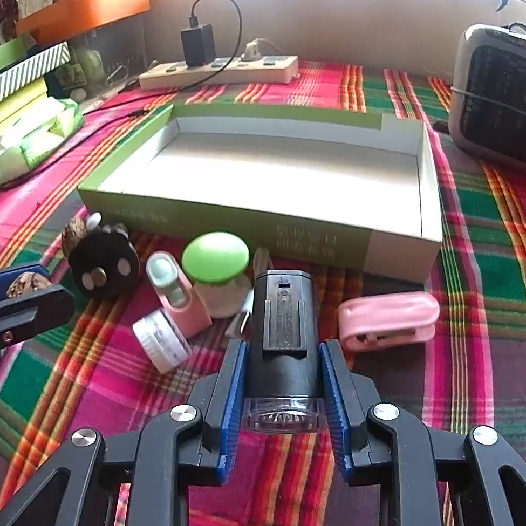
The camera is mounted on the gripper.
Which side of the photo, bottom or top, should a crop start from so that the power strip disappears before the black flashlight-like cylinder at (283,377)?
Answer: top
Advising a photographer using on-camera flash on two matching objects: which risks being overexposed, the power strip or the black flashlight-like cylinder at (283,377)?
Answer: the black flashlight-like cylinder
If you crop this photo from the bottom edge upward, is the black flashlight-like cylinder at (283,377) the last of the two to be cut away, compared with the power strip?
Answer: no
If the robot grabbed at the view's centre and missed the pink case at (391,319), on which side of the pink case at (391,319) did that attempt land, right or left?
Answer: left
